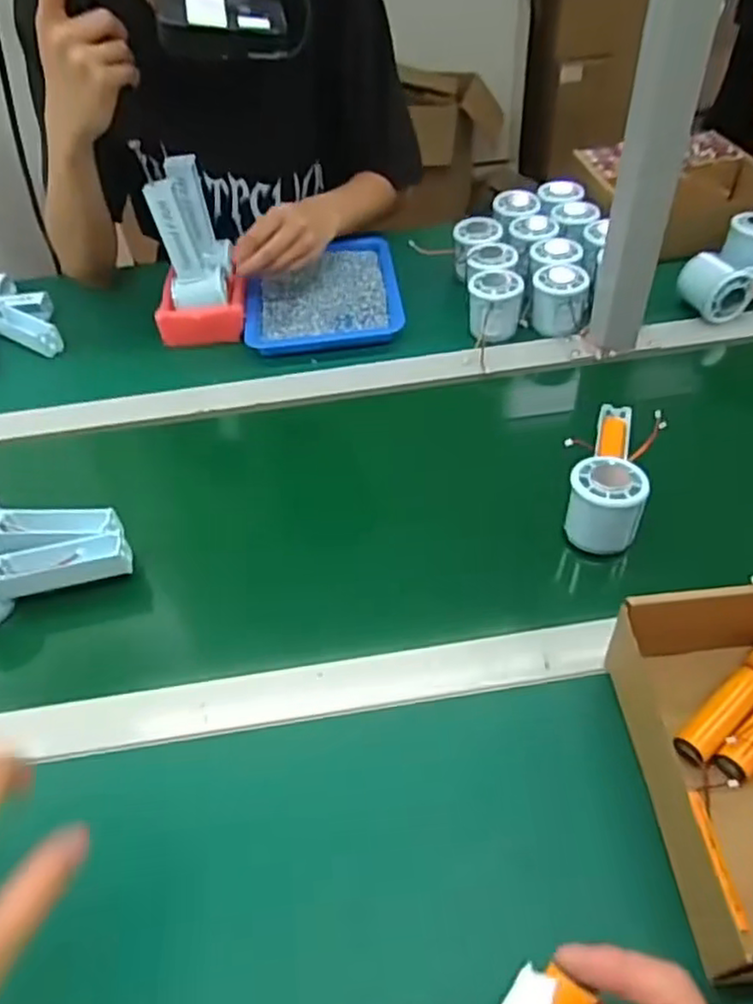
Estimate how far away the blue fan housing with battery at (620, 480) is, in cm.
56.4
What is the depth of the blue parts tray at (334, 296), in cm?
81.6
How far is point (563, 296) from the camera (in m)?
0.706
